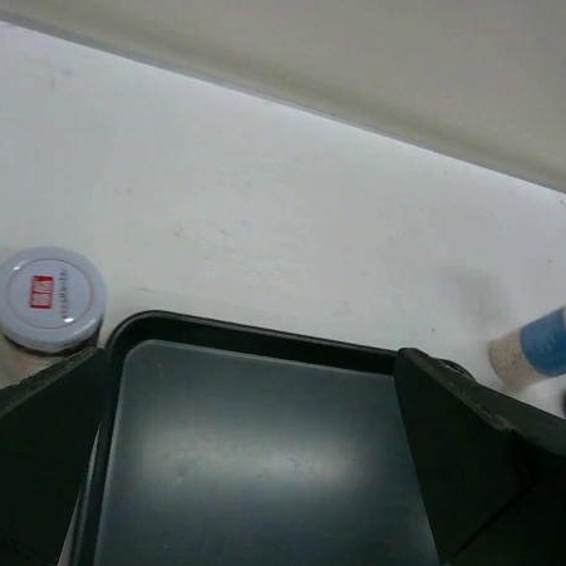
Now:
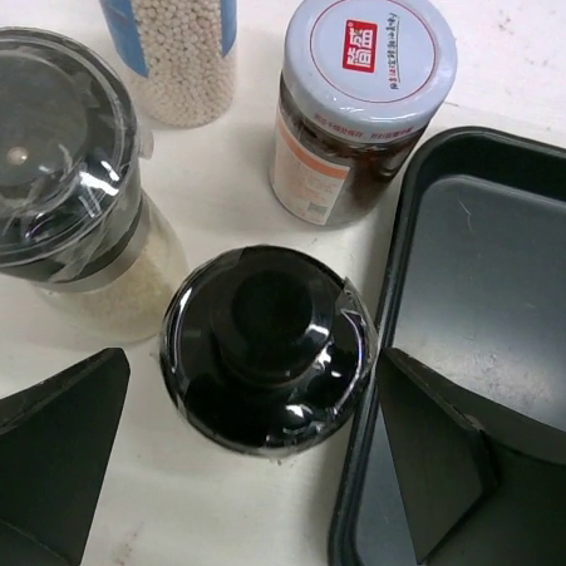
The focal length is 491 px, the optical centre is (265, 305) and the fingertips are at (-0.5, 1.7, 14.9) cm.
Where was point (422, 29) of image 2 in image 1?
[82, 278]
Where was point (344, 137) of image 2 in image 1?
[38, 349]
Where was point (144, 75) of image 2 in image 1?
out of view
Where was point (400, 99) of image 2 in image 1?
[70, 323]
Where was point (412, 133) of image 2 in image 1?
[81, 341]
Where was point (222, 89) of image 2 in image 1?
out of view
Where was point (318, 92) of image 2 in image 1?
[14, 326]
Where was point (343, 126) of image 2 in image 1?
[35, 344]
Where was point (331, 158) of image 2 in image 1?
[35, 358]
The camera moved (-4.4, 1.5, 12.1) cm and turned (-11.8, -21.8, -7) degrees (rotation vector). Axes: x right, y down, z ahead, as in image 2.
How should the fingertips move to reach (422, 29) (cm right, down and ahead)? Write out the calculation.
Same point in image 1: (82, 278)
Lens distortion: small
Without the rotation = (82, 278) rotated by (11.8, 21.8, 7) degrees = (285, 167)
Parallax in y = 167 - 29 = 138 px
Pixels from centre = 167 - 305 = -138 px
Depth = (focal length * move down - pixels from centre * move ahead) / parallax = (491 * 1.5 - (-138) * 12.1) / 138 = (736.5 - (-1669.8)) / 138 = 2406.3 / 138 = 17.4 cm
Right of the camera: about 5.6 cm
Down from the camera: about -9.9 cm
Offset = (right, down, depth) - fingertips = (5.6, -9.9, 17.4) - (-0.5, 1.7, 14.9) = (6.1, -11.6, 2.5) cm
Would closing now pinch that exact spot? no
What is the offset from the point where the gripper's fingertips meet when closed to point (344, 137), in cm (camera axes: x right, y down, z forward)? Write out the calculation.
Same point in image 1: (38, 349)
Lens distortion: small
Without the rotation = (38, 349) rotated by (11.8, 21.8, 7) degrees = (241, 232)
Parallax in x = 241 - 344 = -103 px
Pixels from centre = 241 - 265 = -24 px
Depth = (focal length * move right - pixels from centre * move ahead) / parallax = (491 * (-4.4) - (-24) * 12.1) / (-103) = (-2160.4 - (-290.4)) / (-103) = -1870 / (-103) = 18.2 cm
Right of the camera = (x - centre x) * depth / focal length = (344 - 265) * 18.2 / 491 = 2.9 cm
Down from the camera = (y - centre y) * depth / focal length = (137 - 305) * 18.2 / 491 = -6.2 cm
Offset = (right, down, depth) - fingertips = (2.9, -6.2, 18.2) - (-0.5, 1.7, 14.9) = (3.4, -7.9, 3.3) cm
Would closing now pinch that exact spot? no
